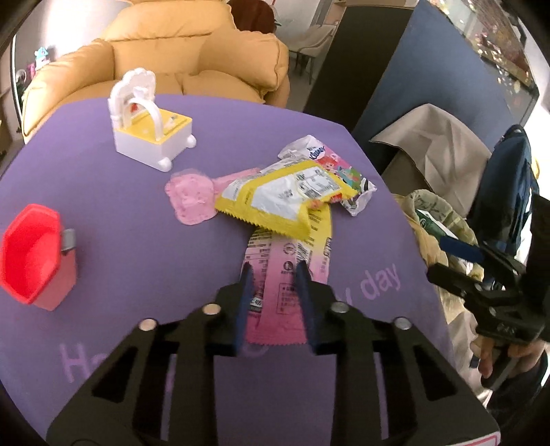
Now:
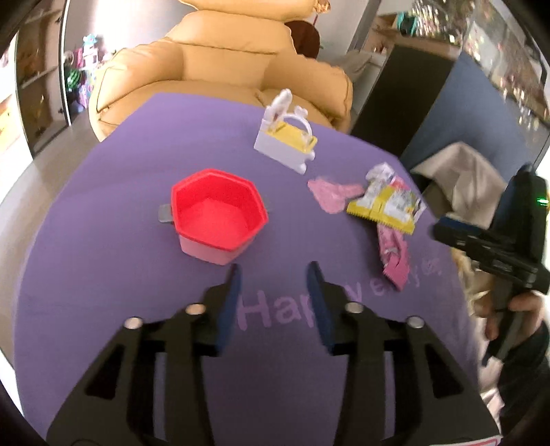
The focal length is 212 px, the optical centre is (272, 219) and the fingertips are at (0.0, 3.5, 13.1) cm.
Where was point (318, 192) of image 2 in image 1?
[178, 195]
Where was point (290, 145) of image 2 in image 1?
[142, 138]
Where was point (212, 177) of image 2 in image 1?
[34, 213]
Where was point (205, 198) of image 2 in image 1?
[43, 233]
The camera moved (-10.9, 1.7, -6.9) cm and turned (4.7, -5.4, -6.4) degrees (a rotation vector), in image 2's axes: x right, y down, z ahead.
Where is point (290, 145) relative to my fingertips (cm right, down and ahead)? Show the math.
In image 1: (142, 138)
Lens distortion: too large to triangulate
Depth by eye ≈ 22.9 cm
Right of the camera ≈ 2.0 cm
Down from the camera ≈ -8.4 cm
From the fingertips = (right, down, depth) - fingertips = (2.0, -8.4, 22.9) - (0.0, 3.5, 13.1) = (2.0, -11.9, 9.8) cm
Between the fingers? no
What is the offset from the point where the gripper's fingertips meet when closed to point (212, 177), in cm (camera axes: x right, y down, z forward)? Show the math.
In image 1: (34, 213)
Lens distortion: too large to triangulate
Depth by eye ≈ 15.7 cm
Right of the camera ≈ -4.6 cm
Down from the camera ≈ -3.2 cm
From the fingertips = (right, down, depth) - fingertips = (-4.6, -3.2, 15.7) - (0.0, 3.5, 13.1) = (-4.6, -6.7, 2.6) cm
Between the fingers? no
